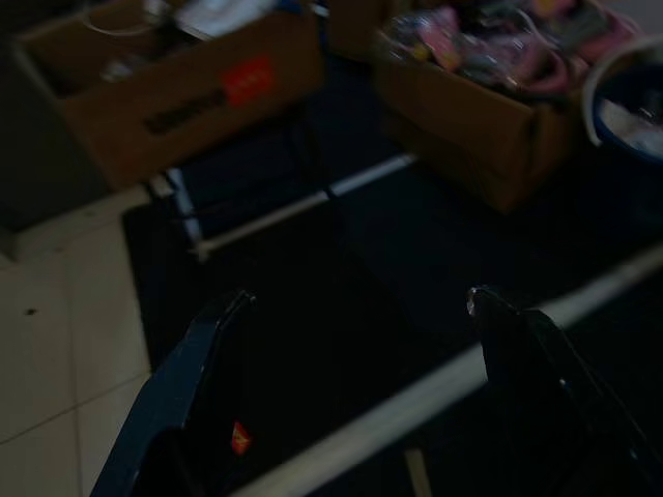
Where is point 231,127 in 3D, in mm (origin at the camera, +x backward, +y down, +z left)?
(-782, -218, 190)

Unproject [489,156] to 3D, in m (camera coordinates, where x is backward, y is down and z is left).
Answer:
(-0.972, -0.205, -0.352)

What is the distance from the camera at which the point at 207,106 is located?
2.375ft

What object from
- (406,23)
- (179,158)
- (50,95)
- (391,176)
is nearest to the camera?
(50,95)

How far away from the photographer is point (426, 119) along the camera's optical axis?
3.515 feet

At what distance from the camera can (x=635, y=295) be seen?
87.6cm

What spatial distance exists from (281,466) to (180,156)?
0.60 meters

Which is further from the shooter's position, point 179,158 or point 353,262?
point 353,262

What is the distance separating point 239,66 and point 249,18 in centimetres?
9.8

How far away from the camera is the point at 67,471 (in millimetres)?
860

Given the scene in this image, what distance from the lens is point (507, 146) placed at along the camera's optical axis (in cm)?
91.7

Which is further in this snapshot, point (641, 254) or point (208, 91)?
point (641, 254)

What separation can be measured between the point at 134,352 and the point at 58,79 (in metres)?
0.60

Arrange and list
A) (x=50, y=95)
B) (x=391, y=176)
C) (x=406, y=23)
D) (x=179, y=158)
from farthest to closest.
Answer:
1. (x=391, y=176)
2. (x=406, y=23)
3. (x=179, y=158)
4. (x=50, y=95)

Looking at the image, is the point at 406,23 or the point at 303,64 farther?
the point at 406,23

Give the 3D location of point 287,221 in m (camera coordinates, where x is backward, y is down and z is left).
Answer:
(-1.179, -0.071, 0.132)

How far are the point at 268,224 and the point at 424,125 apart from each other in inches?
19.22

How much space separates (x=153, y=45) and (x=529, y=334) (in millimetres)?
886

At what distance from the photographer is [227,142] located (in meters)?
0.80

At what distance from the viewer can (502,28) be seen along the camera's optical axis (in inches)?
38.06

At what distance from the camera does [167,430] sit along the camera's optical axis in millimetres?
64

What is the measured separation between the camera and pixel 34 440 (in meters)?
0.92

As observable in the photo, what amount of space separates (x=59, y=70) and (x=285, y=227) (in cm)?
59.7
